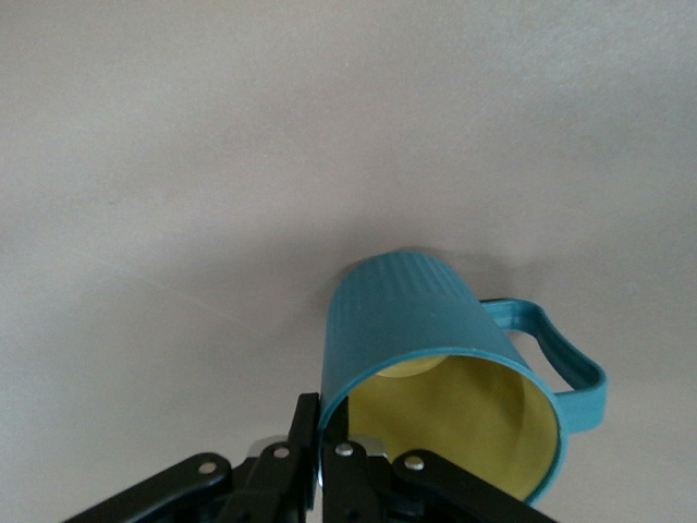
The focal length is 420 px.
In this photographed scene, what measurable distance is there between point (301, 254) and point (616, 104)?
16.9 centimetres

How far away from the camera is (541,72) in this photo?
190 millimetres

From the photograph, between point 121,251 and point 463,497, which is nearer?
point 463,497

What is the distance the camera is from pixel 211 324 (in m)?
0.25

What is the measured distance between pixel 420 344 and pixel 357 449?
36 millimetres

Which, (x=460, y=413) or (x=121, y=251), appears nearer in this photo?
(x=460, y=413)

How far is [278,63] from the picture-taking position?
8.13 inches

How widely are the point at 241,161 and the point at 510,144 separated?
0.448 ft

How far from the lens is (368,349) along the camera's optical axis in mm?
138

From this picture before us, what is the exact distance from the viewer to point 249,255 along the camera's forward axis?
23.9 cm

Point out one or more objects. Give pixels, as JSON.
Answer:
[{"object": "cup", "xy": [436, 361]}]

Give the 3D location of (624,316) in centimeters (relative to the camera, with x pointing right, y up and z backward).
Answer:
(14.0, -2.7, -21.4)

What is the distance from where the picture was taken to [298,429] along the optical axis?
5.20 inches

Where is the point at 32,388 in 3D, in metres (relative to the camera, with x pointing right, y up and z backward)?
(-0.215, -0.084, -0.282)

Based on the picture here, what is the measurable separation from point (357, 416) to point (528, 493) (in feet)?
0.26

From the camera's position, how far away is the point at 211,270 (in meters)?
0.24

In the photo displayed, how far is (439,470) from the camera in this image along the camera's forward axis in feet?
0.35

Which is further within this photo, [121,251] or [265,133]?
[121,251]
